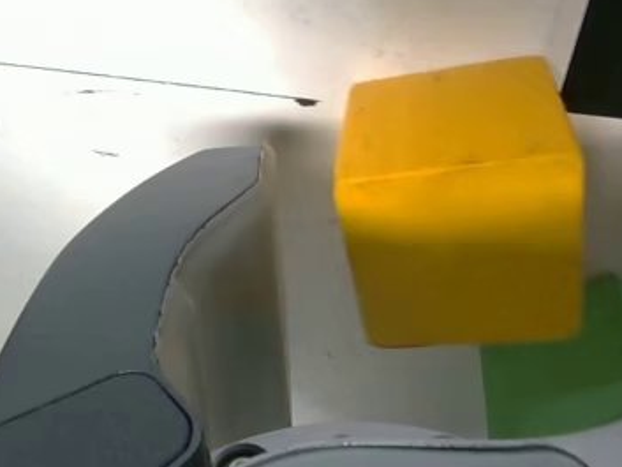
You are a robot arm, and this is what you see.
closer one (pixel (129, 44), the yellow cube near (464, 198)) ... The yellow cube near (464, 198).
est. distance the yellow cube near (464, 198) to pixel (450, 277) ... 1.5 centimeters.
pixel (450, 277) z distance from camera ... 11.9 centimeters.
pixel (399, 192) camera range ... 11.3 centimeters.
pixel (340, 319) camera distance ... 18.3 centimeters.
pixel (265, 9) distance from viewpoint ... 13.7 centimeters.
